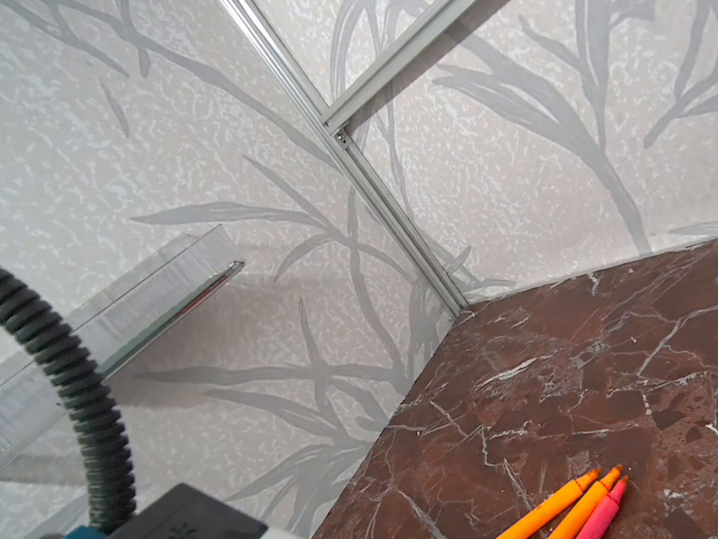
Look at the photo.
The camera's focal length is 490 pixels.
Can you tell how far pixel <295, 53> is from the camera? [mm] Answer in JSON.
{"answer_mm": 869}
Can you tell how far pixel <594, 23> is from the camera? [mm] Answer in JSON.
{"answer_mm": 551}
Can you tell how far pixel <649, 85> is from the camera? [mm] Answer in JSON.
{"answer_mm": 546}
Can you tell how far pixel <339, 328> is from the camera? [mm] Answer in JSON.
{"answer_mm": 844}
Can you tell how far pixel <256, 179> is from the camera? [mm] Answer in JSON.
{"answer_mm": 832}
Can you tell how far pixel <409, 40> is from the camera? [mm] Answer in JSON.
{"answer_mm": 682}
